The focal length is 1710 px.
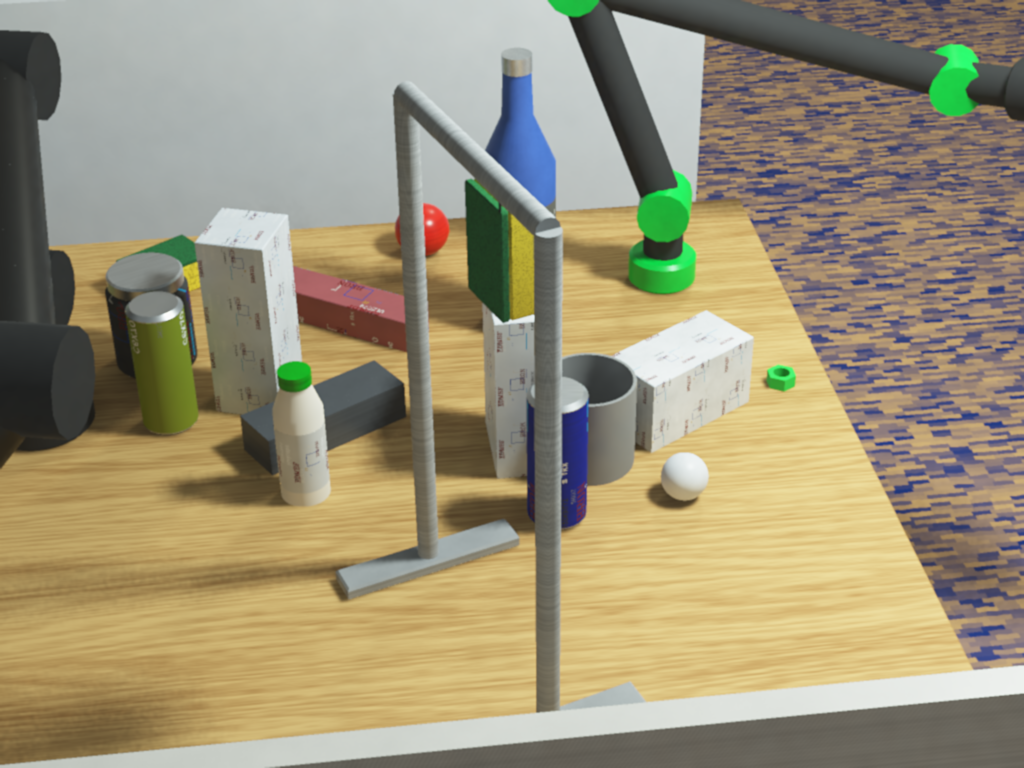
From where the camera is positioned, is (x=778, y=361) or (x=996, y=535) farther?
(x=996, y=535)

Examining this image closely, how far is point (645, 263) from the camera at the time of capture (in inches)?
72.01

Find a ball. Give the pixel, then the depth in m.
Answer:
(684, 476), 1.518 m

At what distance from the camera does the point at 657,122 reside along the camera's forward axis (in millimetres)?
2247

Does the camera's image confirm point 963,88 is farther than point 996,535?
No

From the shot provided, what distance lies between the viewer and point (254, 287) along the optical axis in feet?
5.168

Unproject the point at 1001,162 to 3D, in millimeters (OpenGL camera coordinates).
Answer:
(1006, 455, -3506)

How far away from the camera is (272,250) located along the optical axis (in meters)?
1.576

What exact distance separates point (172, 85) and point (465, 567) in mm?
934

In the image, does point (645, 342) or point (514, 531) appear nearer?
point (514, 531)

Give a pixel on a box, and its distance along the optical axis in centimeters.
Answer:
[507, 390], 152.0 centimeters

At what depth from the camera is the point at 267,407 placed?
1.605 m

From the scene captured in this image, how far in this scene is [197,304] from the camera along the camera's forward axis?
72.31 inches

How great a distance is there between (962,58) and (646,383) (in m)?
0.538

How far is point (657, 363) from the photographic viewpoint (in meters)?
1.593

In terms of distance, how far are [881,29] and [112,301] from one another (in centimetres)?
284.2

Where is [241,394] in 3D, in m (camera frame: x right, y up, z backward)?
(-0.262, -0.010, -1.650)

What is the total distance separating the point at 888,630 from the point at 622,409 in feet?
1.001

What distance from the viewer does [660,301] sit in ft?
6.006
